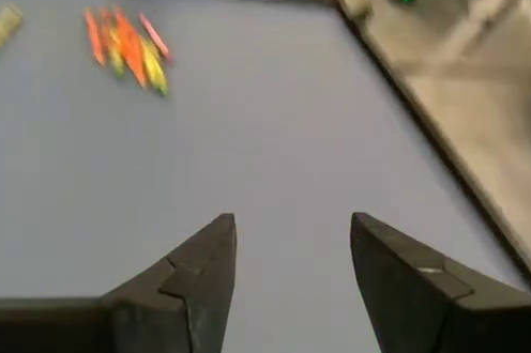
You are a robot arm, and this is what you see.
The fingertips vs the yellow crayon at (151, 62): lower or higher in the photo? lower
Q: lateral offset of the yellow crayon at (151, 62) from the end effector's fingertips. left by 14.3 cm
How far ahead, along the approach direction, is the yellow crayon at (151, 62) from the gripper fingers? about 34.3 cm
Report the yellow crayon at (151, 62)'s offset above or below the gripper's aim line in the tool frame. up by 3.5 cm
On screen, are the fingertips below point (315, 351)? no
